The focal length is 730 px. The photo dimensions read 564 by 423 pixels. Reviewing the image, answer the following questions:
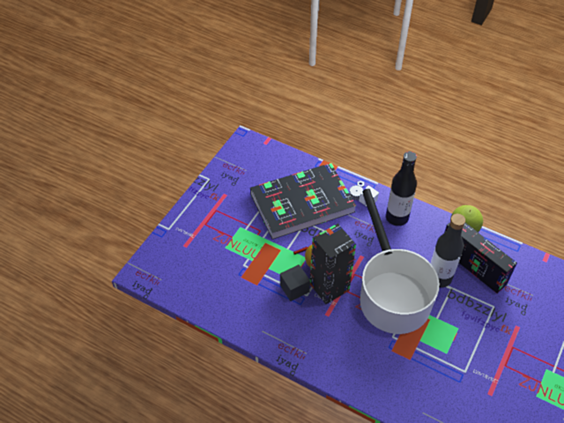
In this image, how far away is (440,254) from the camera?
163.3 cm

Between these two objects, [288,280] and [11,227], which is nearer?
[288,280]

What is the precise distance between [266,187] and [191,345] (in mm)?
768

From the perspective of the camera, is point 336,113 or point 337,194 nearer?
point 337,194

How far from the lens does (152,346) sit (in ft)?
7.854

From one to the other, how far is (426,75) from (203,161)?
1.066 metres

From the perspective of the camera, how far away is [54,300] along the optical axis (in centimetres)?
250.0

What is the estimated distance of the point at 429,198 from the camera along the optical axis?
277.0 centimetres

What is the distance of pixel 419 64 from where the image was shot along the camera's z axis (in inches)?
127.10

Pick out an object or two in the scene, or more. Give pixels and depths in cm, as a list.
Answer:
- book (302, 200): 185.0 cm

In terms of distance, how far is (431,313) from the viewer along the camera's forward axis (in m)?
1.685

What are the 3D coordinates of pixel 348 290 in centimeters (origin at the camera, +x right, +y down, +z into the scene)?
(15.6, 18.5, 171.5)

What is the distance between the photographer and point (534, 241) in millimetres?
2652

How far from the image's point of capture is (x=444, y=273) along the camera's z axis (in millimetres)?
1677

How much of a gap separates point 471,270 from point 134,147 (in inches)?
64.05

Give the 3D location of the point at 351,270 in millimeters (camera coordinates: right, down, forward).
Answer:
(156, 132, 1645)

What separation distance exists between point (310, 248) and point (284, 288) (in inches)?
4.43
